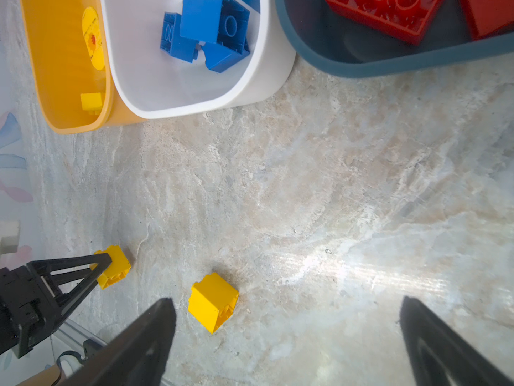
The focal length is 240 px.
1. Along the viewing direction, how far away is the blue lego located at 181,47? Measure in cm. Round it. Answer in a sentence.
Looking through the camera, the blue lego located at 181,47 is about 21 centimetres away.
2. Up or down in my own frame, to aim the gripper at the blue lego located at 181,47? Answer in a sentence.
For pointing at the blue lego located at 181,47, the required vertical shift in the tool frame is up.
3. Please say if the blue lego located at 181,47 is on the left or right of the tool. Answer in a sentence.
Relative to the end effector, the blue lego located at 181,47 falls on the left.
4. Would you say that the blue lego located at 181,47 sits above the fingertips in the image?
Yes.
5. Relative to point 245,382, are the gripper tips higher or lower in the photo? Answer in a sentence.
The gripper tips are higher in the photo.
